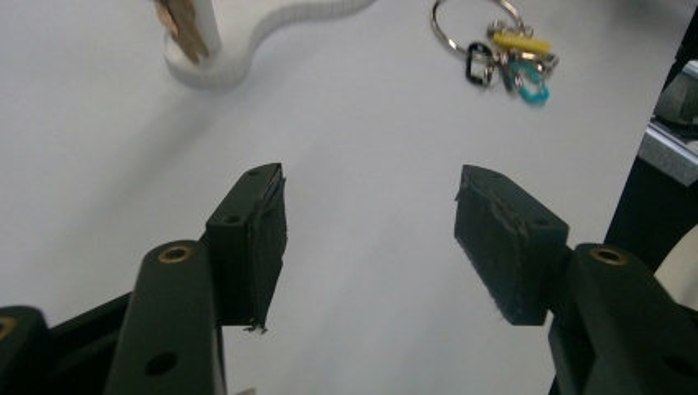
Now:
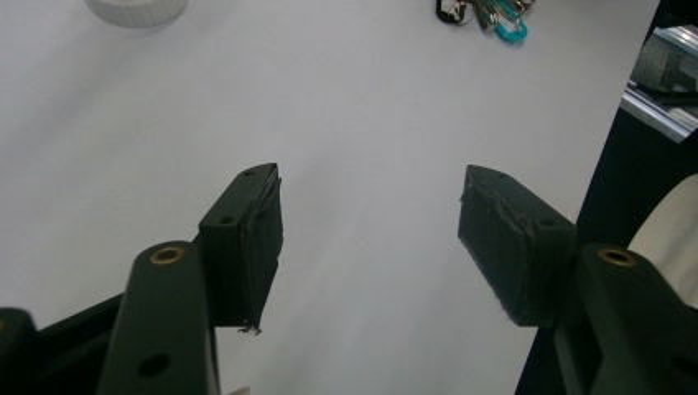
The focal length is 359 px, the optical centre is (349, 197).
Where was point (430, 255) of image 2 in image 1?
[459, 300]
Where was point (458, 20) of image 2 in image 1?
[486, 83]
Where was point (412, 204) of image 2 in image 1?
[444, 253]
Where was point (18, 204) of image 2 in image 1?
[116, 245]
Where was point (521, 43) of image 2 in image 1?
[542, 104]
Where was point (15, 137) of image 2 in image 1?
[113, 186]
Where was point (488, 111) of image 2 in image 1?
[512, 167]
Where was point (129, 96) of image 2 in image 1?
[203, 151]
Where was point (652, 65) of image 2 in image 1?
[672, 97]
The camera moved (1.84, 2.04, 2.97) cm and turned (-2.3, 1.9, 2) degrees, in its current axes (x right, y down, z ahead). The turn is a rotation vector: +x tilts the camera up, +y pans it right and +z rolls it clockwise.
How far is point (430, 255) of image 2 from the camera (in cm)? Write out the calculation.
In image 1: (459, 300)
Lens distortion: small
Corrected for the turn = (459, 300) rotated by (2.3, -1.9, -2) degrees = (448, 280)
Disparity in y = 280 - 255 = 25 px
Pixels from centre = 280 - 197 = 83 px
Depth = (focal length · move down - pixels from centre · move ahead) / disparity = (359 · 2.04 - 83 · 2.97) / 25 = (732.36 - 246.51) / 25 = 485.85 / 25 = 19.4 cm
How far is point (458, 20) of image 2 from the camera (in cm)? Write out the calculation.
In image 1: (486, 83)
Lens distortion: small
Corrected for the turn = (486, 83) rotated by (2.3, -1.9, -2) degrees = (470, 64)
Disparity in y = 64 - 20 = 44 px
Pixels from centre = 64 - 197 = -133 px
Depth = (focal length · move down - pixels from centre · move ahead) / disparity = (359 · 2.04 - (-133) · 2.97) / 44 = (732.36 - (-395.01)) / 44 = 1127.37 / 44 = 25.6 cm
